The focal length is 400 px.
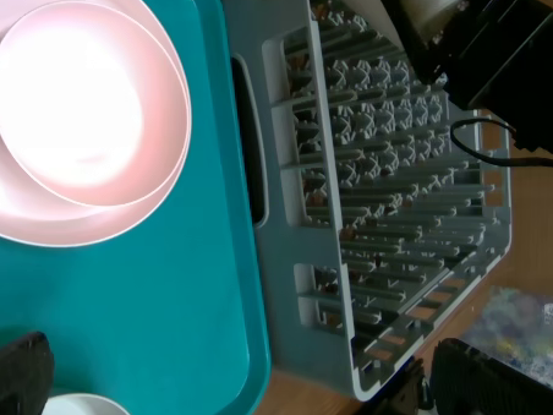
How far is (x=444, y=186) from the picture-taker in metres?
0.64

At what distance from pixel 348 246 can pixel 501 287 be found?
604 mm

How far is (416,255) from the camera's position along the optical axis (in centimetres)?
51.4

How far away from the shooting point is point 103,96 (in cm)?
27.5

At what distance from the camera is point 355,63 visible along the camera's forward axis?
480 millimetres

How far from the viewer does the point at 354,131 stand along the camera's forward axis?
1.603 feet

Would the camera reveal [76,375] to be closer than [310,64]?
Yes

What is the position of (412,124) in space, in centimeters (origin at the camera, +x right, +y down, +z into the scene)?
(19.5, -12.0, 59.1)

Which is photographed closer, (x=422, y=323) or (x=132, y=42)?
(x=132, y=42)

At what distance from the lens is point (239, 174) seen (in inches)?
14.11

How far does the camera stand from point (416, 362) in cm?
61.5

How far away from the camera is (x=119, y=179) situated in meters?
0.29

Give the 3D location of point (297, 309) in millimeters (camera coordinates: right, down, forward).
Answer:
(19, 92, 363)

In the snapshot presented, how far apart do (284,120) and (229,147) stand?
0.06 m

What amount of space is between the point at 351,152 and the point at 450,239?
21.5cm

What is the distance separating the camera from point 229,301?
0.37m

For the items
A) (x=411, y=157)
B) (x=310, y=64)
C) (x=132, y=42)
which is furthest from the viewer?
(x=411, y=157)

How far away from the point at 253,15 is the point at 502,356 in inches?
34.94

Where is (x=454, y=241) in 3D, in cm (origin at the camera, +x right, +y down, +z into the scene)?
(24.8, 4.8, 57.7)

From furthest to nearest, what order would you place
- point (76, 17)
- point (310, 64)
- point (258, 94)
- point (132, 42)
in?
point (258, 94) → point (310, 64) → point (132, 42) → point (76, 17)

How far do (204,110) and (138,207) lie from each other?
108 millimetres

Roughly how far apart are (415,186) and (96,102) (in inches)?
15.14

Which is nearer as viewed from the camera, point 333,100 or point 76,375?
point 76,375
